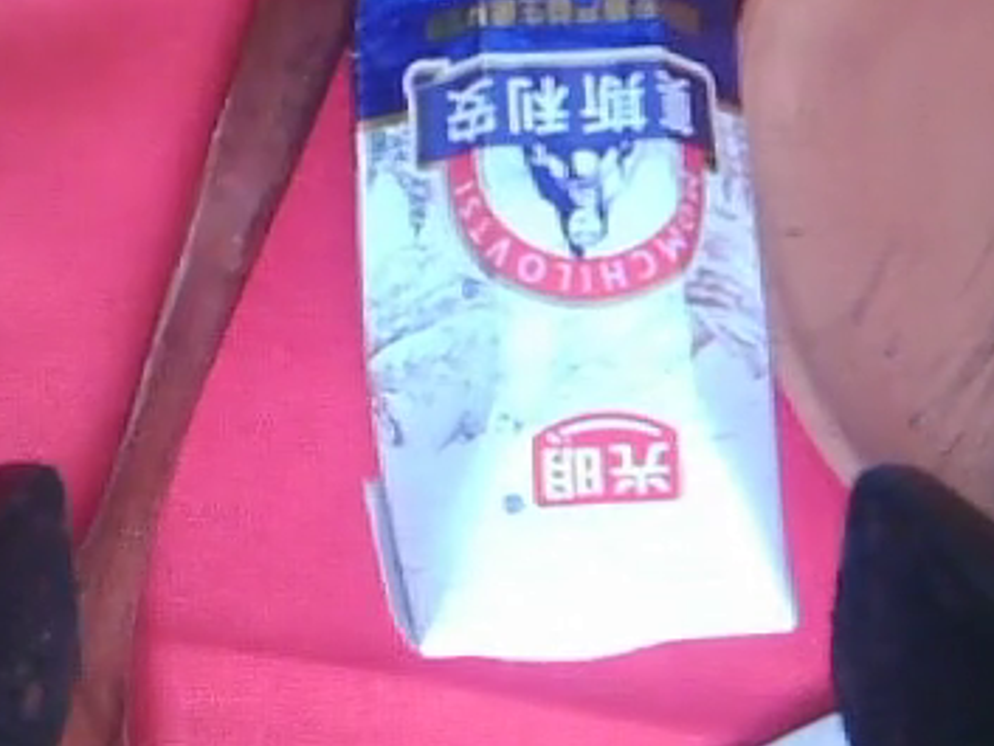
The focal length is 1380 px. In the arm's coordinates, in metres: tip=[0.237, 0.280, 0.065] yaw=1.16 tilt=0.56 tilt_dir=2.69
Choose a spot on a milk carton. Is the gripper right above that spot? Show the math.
Milk carton: pixel (573, 499)
Where the gripper would land: (447, 543)
Gap right in the picture ≈ 0.014 m
Gap up in the picture ≈ 0.005 m
Picture right, in the arm's axes = (cos(yaw), sin(yaw)) = (cos(1.16), sin(1.16)) = (0.399, 0.917)
Picture up, in the arm's axes = (-sin(yaw), cos(yaw)) = (-0.917, 0.399)
Move = gap right · picture right + gap up · picture up = 0.014 · (0.399, 0.917) + 0.005 · (-0.917, 0.399) = (0.001, 0.015) m
New position = tip + move = (0.237, 0.280) + (0.001, 0.015) = (0.238, 0.295) m
Distance to move = √(0.001² + 0.015²) = 0.015 m
Lined up (within 0.02 m)? 0.015 < 0.02, so yes
